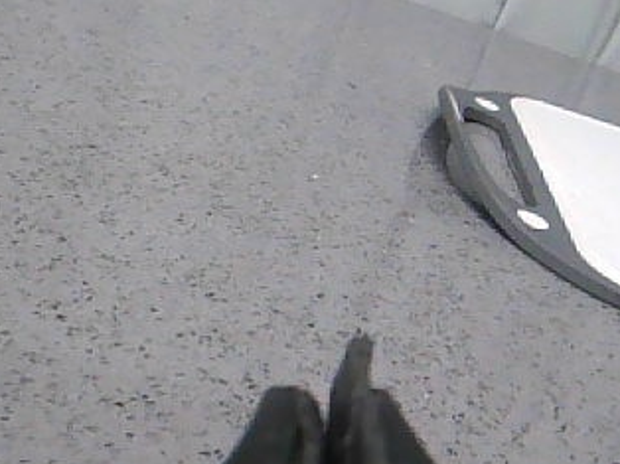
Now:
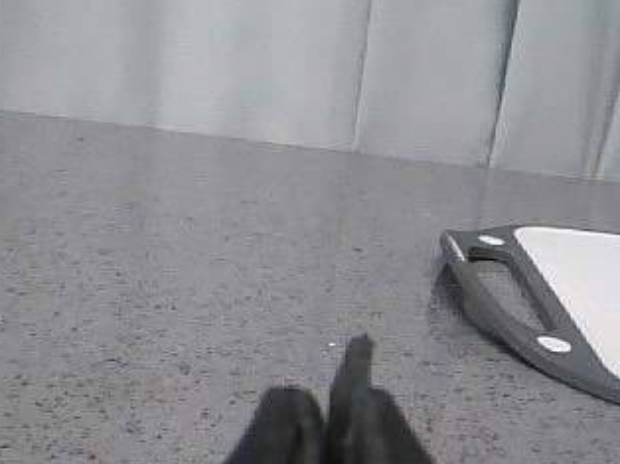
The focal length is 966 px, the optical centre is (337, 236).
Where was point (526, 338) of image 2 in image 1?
[506, 208]
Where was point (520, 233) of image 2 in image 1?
[516, 104]
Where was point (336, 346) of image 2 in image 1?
[319, 178]
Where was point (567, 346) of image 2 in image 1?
[545, 224]
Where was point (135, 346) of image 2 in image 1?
[117, 136]
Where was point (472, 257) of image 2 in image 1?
[466, 118]
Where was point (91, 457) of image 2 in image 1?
[61, 239]
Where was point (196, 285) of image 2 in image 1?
[185, 87]
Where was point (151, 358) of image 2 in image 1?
[132, 152]
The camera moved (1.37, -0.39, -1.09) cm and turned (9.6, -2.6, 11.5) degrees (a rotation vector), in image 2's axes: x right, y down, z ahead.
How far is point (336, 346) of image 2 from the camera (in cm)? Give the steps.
Match in image 1: (319, 178)
Lens distortion: small
With the camera's turn undone = (319, 178) rotated by (-9.6, 2.6, -11.5) degrees = (368, 340)
Disparity in x = 368 − 336 = 32 px
Pixels from centre = 368 − 337 = 31 px
Depth = (focal length × move right − pixels from centre × move ahead) ÷ disparity = (966 × 1.37 − 31 × (-1.09)) ÷ 32 = (1323.42 − (-33.79)) ÷ 32 = 1357.21 ÷ 32 = 42.4 cm
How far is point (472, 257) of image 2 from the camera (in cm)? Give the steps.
Match in image 1: (466, 118)
Lens distortion: small
With the camera's turn undone = (466, 118) rotated by (-9.6, 2.6, -11.5) degrees = (499, 251)
Disparity in x = 499 − 472 = 27 px
Pixels from centre = 499 − 337 = 162 px
Depth = (focal length × move right − pixels from centre × move ahead) ÷ disparity = (966 × 1.37 − 162 × (-1.09)) ÷ 27 = (1323.42 − (-176.58)) ÷ 27 = 1500 ÷ 27 = 55.6 cm
